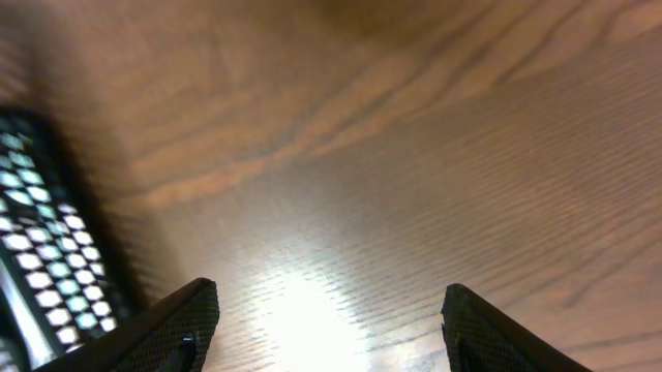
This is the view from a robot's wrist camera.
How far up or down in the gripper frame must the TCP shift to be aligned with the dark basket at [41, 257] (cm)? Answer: down 5.1 cm
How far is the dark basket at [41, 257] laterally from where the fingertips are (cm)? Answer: left 17.2 cm
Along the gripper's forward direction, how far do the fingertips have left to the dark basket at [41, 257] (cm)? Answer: about 9.0 cm
